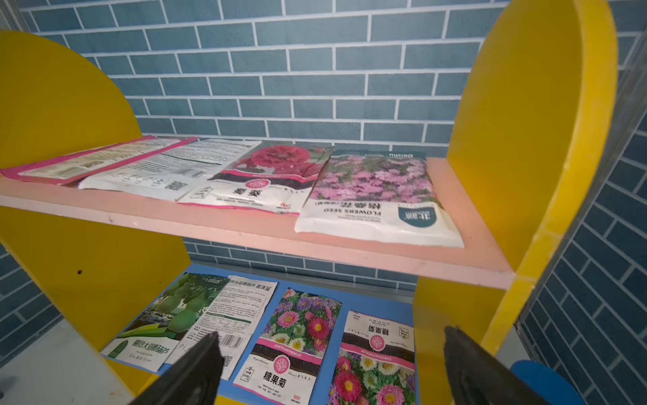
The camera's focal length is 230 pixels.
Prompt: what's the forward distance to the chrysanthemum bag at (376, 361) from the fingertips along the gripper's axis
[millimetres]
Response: 155 mm from the fingertips.

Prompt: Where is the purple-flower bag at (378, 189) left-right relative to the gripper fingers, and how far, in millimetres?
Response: 46 mm to the right.

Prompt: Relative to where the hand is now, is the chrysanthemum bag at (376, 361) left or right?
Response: From what I can see, right.

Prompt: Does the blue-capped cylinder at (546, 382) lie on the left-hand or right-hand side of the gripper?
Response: The answer is right.

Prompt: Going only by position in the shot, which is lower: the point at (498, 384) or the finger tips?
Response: The point at (498, 384) is lower in the shot.

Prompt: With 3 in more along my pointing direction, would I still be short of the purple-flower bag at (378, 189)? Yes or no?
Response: yes

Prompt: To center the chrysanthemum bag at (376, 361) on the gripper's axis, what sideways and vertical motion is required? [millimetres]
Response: In the gripper's own frame, pointing the fingers straight at the chrysanthemum bag at (376, 361) calls for a shift of 75 mm to the right and 264 mm down.

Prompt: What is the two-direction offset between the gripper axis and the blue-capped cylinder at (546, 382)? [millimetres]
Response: Go 260 mm to the right and 202 mm down.

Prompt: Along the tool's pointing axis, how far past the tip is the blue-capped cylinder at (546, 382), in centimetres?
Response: Looks like 9.5 cm.

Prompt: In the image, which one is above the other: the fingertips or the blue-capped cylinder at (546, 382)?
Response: The fingertips appear above the blue-capped cylinder at (546, 382) in the image.

